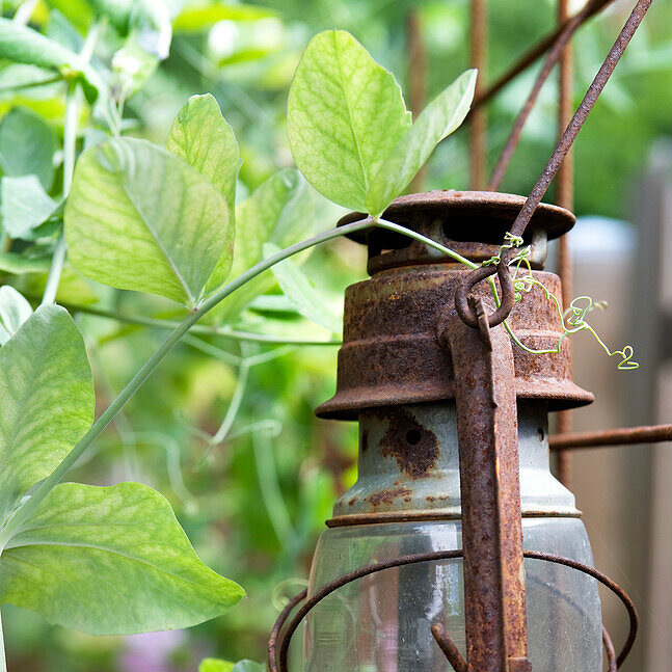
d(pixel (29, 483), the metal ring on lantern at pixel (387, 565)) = 4.1 inches
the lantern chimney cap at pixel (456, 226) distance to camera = 20.7 inches
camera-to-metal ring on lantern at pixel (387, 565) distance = 19.0 inches
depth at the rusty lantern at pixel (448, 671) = 19.8 inches
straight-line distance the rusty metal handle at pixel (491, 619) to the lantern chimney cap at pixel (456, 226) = 5.6 inches
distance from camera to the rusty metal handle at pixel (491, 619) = 17.7 inches
